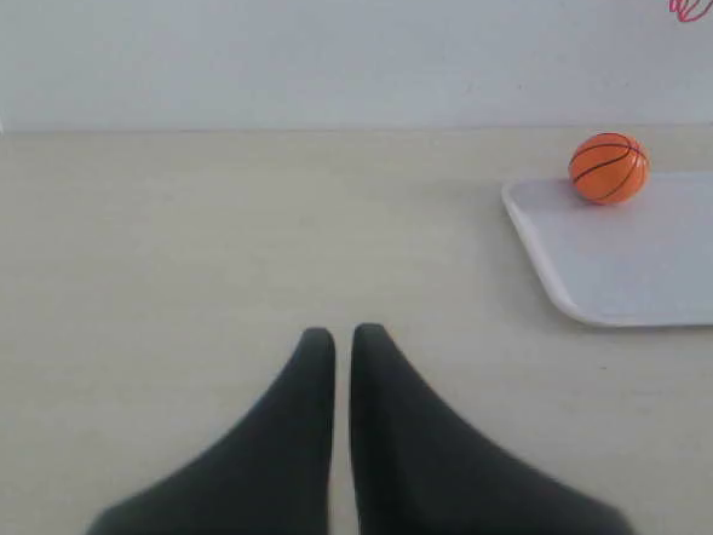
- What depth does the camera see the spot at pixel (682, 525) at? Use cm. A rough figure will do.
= 28
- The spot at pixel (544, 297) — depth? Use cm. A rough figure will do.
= 42
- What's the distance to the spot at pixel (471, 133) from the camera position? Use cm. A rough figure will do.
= 65
